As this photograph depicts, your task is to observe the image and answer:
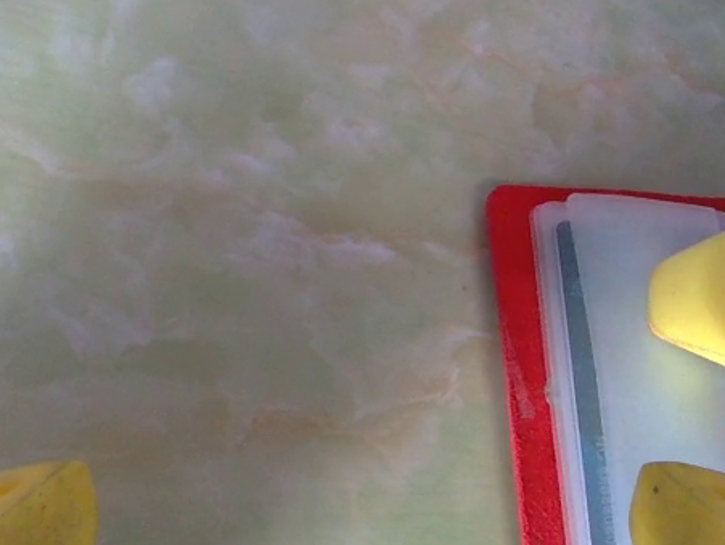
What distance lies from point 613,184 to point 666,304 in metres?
0.06

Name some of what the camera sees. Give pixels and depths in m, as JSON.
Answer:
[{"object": "holder", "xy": [516, 405], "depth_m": 0.158}]

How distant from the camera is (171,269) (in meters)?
0.14

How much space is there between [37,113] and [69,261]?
0.114ft

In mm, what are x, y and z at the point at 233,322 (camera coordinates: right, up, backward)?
(-29, -11, -143)

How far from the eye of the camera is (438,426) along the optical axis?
154mm

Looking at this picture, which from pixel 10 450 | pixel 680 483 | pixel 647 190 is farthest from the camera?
pixel 647 190

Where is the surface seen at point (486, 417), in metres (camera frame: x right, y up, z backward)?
(0.031, -0.036, -0.158)

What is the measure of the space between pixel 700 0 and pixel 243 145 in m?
0.17

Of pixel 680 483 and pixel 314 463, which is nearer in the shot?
pixel 680 483

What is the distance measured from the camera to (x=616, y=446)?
0.16 meters

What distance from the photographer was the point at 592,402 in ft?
0.52

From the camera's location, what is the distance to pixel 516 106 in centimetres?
18.1

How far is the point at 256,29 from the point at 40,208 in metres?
0.07

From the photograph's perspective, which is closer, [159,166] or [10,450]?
[10,450]

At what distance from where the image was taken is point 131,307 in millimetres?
137

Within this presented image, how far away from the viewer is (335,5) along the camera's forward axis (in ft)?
0.56

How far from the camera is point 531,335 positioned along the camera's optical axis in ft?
0.53
